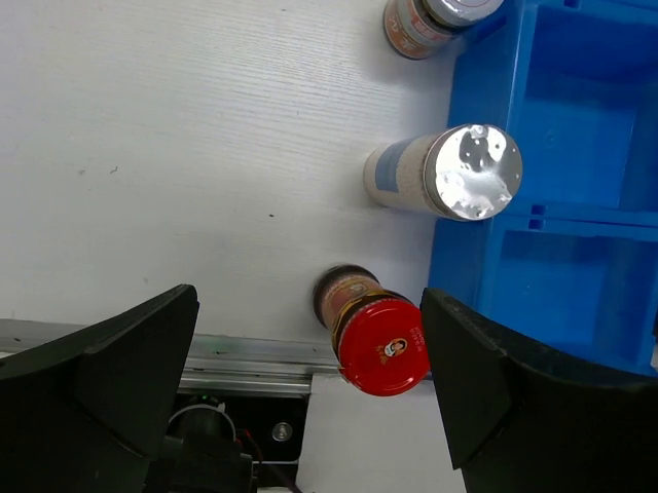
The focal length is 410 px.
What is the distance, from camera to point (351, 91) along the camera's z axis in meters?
0.361

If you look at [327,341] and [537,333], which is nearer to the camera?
[327,341]

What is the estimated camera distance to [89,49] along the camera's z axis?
1.048 ft

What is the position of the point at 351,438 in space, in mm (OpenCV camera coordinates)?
(31, 195, 417)

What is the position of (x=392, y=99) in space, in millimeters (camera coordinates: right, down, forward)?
(65, -139, 368)

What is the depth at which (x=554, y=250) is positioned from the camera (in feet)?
1.381

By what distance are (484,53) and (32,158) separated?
1.231 feet

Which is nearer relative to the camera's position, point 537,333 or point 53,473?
point 53,473

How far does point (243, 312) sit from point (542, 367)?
326mm

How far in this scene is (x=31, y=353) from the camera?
84 millimetres

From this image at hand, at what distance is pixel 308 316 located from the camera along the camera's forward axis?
0.389 metres

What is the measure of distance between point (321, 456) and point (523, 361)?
0.388 metres

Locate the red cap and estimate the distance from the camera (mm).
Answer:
(381,345), 259 mm

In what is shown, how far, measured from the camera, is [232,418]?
0.383 metres

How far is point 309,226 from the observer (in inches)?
14.76

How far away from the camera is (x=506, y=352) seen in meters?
0.085

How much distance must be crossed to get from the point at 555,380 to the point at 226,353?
35.2 centimetres

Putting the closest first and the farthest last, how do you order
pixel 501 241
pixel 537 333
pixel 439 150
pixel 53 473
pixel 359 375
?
1. pixel 53 473
2. pixel 439 150
3. pixel 359 375
4. pixel 501 241
5. pixel 537 333
